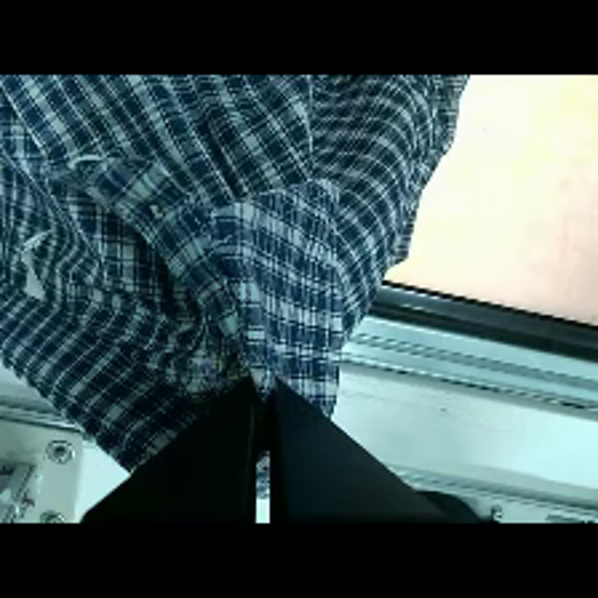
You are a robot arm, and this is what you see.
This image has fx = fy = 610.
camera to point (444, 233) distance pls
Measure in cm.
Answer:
Roughly 41.3 cm
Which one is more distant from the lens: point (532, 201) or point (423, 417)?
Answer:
Point (423, 417)
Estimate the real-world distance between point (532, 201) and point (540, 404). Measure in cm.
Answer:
Roughly 15.8 cm
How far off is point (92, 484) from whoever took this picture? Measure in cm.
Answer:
Roughly 47.1 cm
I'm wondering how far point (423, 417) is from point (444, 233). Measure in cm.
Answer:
Roughly 14.6 cm
